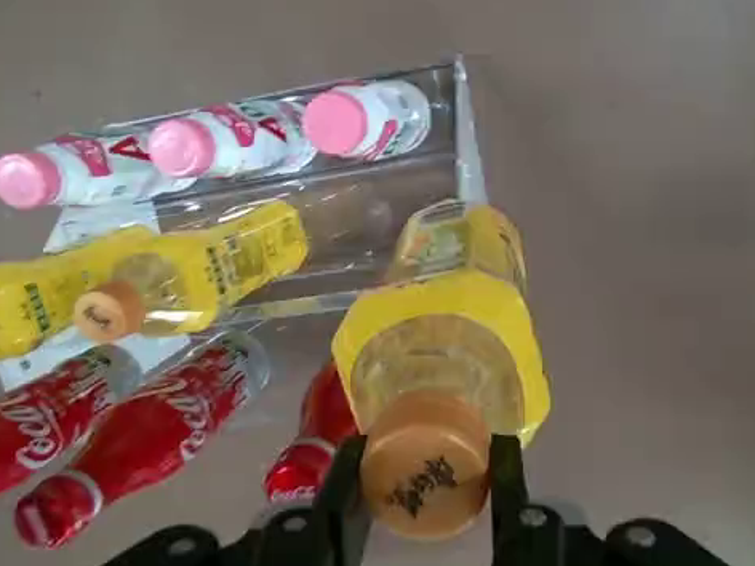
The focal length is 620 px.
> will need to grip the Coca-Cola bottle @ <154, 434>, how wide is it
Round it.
2 inches.
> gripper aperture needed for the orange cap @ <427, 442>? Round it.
1 inch.
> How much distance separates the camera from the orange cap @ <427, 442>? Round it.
5 inches.
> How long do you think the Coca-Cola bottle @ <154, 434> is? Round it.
7 inches.
